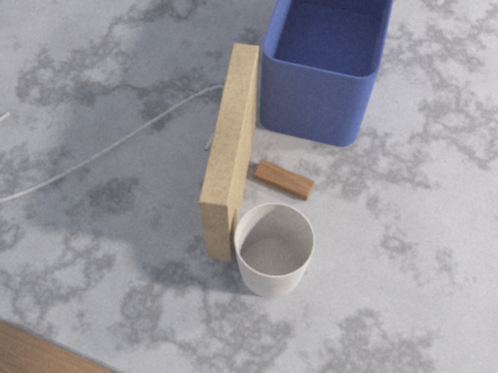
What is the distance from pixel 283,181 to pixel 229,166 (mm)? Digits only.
132
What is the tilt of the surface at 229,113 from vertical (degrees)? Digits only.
90
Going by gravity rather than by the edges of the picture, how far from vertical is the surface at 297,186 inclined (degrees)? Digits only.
89
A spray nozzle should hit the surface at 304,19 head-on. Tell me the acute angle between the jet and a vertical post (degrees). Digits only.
0
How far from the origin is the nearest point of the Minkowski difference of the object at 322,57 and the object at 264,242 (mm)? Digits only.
116
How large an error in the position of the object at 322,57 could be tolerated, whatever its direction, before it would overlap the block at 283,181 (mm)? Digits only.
42
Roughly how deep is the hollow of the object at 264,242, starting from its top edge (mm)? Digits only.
69
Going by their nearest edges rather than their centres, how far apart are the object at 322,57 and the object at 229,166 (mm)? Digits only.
5
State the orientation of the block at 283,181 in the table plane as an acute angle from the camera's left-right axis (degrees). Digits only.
26
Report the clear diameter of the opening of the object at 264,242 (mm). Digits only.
66
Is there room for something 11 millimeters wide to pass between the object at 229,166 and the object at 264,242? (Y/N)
N.
